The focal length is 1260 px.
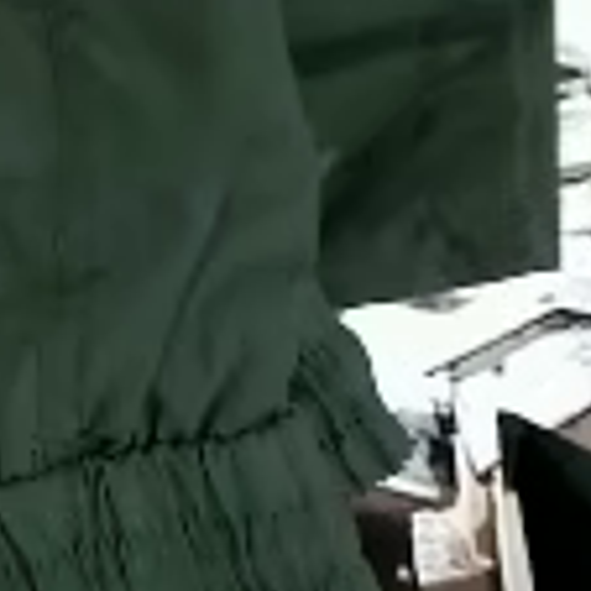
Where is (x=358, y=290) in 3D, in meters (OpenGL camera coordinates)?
(0.013, 0.001, -0.269)

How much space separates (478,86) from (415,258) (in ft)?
0.13

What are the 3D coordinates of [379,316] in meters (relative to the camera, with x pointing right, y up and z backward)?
(0.018, -0.004, -0.270)

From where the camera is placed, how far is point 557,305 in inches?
10.72

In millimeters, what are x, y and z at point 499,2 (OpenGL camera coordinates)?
(42, 61, -262)

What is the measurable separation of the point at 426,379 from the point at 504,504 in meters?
0.03

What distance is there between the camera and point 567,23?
268 mm

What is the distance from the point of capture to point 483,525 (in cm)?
27.4

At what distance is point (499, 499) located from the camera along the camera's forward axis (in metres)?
0.27

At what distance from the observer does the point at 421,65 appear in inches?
10.52

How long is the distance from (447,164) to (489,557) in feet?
0.28

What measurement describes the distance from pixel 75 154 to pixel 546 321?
0.348ft

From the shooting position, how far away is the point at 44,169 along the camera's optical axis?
10.33 inches

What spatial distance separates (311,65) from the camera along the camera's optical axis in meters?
0.27

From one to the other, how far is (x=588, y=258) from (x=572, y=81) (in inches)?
1.49

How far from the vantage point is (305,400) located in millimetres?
269

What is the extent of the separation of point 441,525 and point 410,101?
0.09 metres

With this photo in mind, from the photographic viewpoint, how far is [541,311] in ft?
0.89
